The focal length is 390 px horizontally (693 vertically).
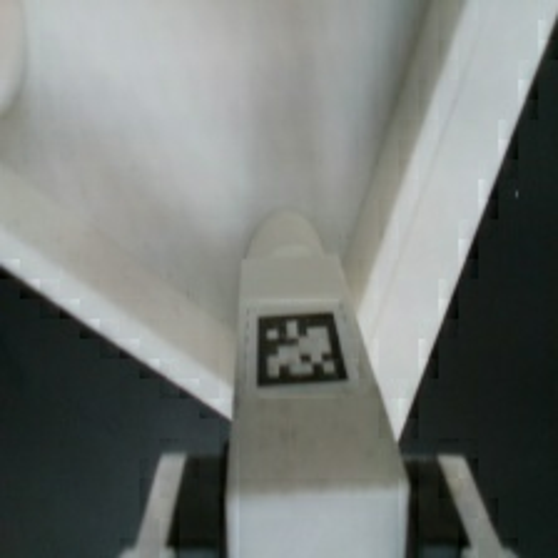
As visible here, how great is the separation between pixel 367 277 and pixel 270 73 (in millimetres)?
53

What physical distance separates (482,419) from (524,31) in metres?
0.100

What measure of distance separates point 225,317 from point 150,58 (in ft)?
0.196

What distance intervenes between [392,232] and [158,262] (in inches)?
3.37

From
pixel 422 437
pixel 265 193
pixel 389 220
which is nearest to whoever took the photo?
pixel 389 220

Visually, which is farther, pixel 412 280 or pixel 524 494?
pixel 524 494

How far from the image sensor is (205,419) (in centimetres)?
16.5

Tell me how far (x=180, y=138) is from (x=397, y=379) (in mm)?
90

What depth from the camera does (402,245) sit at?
128 millimetres

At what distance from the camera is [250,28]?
13.6 cm

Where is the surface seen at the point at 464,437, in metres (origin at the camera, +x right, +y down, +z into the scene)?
(0.082, 0.041, 0.179)

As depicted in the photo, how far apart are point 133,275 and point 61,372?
0.127ft

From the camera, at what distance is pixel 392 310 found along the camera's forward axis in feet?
0.431

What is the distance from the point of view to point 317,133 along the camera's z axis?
5.72 inches

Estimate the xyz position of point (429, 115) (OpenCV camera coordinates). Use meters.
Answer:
(0.045, -0.027, 0.121)

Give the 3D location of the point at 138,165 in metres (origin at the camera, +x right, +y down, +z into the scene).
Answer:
(-0.052, -0.022, 0.141)

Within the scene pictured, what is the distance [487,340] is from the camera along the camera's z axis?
170 mm

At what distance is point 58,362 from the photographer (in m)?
0.154

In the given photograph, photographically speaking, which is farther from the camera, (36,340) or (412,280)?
(36,340)

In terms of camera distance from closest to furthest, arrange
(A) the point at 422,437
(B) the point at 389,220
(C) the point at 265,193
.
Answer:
(B) the point at 389,220, (C) the point at 265,193, (A) the point at 422,437

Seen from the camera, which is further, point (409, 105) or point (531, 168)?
point (531, 168)

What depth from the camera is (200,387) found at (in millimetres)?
144

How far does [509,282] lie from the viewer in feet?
0.544
